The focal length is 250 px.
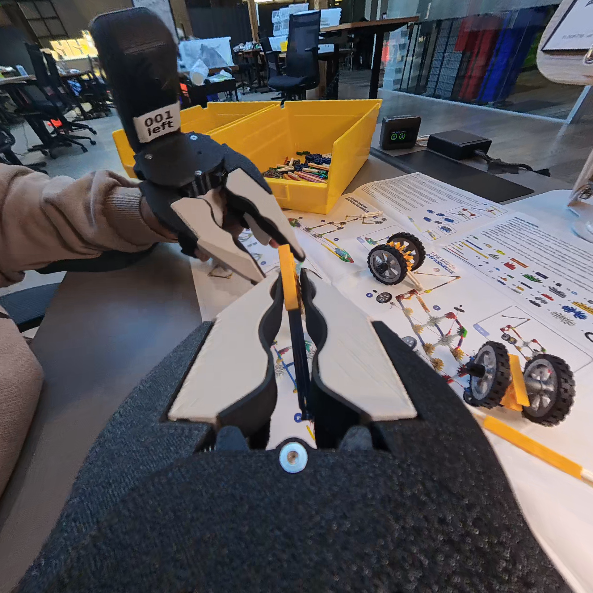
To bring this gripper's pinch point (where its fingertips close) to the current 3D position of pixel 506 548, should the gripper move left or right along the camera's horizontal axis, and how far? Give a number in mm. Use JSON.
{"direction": "right", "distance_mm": 34}

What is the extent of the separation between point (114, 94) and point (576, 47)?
1.391 ft

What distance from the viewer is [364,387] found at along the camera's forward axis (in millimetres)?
71

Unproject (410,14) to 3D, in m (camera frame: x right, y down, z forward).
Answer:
(1.910, -4.725, 4.175)

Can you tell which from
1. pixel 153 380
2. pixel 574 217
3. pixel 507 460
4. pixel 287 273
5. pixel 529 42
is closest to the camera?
pixel 153 380

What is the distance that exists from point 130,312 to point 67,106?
198.61 inches

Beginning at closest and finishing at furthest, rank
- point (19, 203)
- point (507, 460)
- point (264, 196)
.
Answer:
point (507, 460)
point (264, 196)
point (19, 203)

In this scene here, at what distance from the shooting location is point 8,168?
0.297 meters

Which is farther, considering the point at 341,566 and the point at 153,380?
the point at 153,380

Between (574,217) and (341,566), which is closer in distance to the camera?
(341,566)

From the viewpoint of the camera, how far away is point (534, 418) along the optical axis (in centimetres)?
15.9

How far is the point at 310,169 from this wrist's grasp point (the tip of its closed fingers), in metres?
0.415

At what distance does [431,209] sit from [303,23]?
4.068 m

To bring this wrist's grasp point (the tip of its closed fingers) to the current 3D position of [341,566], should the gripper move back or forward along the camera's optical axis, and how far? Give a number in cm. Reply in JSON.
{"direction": "back", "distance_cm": 11.4}

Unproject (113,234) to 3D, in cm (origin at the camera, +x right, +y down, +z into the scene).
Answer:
(-21.9, -7.4, 29.8)

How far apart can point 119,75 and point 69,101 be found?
520.3cm

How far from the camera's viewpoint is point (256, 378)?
0.239ft

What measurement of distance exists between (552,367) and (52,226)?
486mm

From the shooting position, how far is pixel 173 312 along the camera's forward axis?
0.270 metres

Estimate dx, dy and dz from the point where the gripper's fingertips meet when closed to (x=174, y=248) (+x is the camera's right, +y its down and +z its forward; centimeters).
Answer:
(-17.7, -5.5, 20.7)

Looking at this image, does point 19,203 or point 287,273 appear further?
point 19,203

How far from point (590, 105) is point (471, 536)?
540.6 centimetres

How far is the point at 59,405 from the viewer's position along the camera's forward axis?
206 millimetres

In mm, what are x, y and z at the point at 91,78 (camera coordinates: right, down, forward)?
(-3727, -3951, 4518)

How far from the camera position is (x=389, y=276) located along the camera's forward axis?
0.266 m

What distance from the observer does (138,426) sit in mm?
61

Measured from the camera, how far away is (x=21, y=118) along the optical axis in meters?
4.374
